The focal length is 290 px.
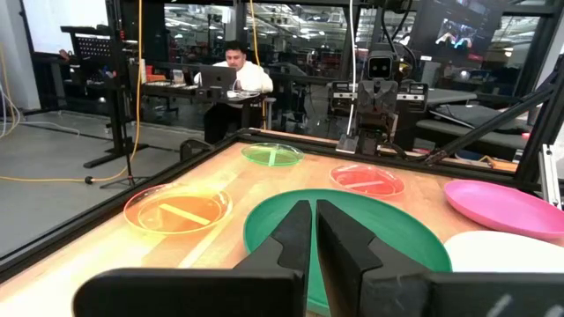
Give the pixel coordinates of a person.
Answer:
(250, 77)

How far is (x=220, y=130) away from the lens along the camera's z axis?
2.694m

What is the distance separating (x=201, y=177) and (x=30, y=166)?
9.432ft

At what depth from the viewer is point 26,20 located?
3.536 m

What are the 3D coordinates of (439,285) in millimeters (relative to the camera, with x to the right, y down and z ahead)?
(19, 15, 35)

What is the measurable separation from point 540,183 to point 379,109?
16.81 inches

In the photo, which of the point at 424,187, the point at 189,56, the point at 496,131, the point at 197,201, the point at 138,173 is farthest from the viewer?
the point at 189,56

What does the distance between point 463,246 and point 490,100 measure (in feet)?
11.522

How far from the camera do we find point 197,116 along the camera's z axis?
3781 millimetres

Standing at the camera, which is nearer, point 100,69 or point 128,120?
point 100,69

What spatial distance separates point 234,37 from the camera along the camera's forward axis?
11.208 ft

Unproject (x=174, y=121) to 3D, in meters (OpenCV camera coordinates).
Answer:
(-1.485, -0.536, 3.856)

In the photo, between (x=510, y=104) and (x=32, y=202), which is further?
(x=510, y=104)

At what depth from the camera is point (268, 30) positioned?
11.298ft

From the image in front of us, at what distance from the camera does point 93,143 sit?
10.601 ft

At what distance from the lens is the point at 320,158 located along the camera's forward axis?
74.7cm

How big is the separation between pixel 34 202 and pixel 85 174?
1.601 ft

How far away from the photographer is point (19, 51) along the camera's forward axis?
3.623m
